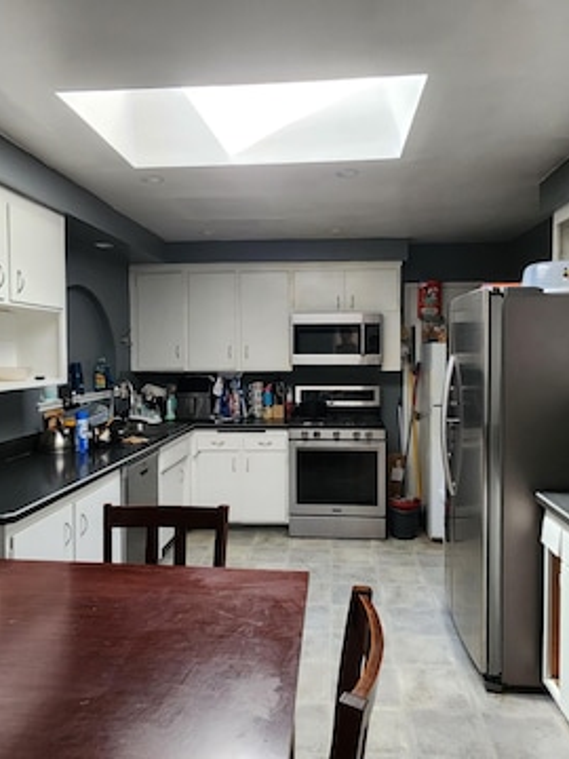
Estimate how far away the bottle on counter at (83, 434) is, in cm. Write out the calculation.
Edges: (82, 408), (82, 453)
Physical size ≈ 26.7 cm
Size in the image = 453 - 408 = 45 px
Focal length ≈ 570 px
Depth = focal length · physical size / size in the image = 570 · 26.7 / 45 = 338.2 cm
